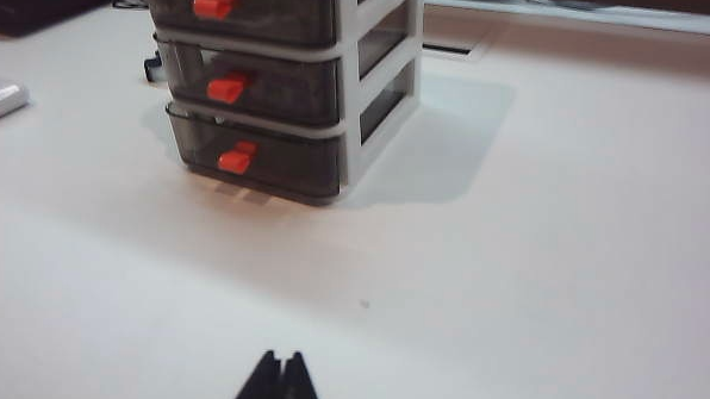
**Question:** From the camera, how far is the drawer at column 272, row 162, in millimetres? Number only.
**Answer:** 347

**Question:** If I wanted my jaws lined up with the drawer at column 272, row 162, how far would I slide sideways, in millimetres? Number only. Count right as positive.
**Answer:** -37

